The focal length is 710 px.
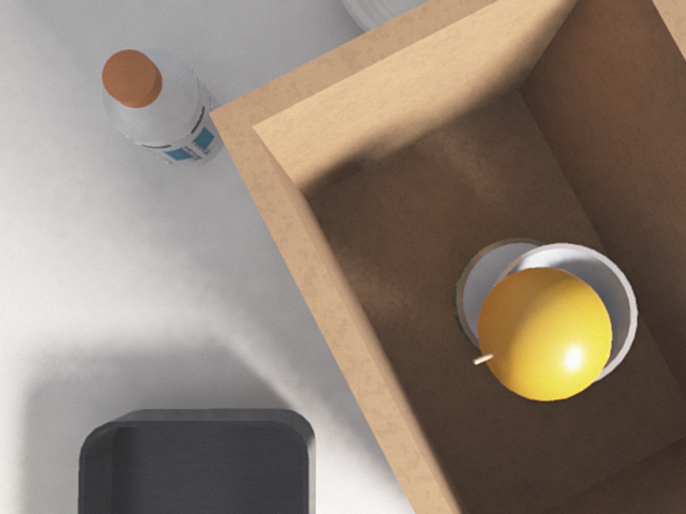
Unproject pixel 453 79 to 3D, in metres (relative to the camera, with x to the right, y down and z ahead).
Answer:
(0.061, -0.098, 0.388)

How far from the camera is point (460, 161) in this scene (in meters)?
0.510

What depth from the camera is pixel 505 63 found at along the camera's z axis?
16.18 inches

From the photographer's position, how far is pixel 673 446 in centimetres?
48.4

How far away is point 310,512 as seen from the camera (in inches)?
18.15

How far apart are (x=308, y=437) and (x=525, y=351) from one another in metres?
0.195

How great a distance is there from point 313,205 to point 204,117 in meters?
0.101

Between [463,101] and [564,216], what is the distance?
11.9 cm

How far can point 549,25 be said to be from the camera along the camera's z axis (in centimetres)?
37.5

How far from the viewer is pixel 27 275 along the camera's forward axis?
524mm

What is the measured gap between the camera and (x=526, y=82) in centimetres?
48.6

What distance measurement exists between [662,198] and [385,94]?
160 mm

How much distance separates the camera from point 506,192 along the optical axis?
506 millimetres

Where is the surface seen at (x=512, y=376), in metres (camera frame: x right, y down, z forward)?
(0.083, 0.058, 0.343)

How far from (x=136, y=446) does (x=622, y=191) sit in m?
0.369

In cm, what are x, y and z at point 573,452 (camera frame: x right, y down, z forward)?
(16.3, 13.8, 49.3)

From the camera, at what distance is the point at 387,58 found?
11.72 inches
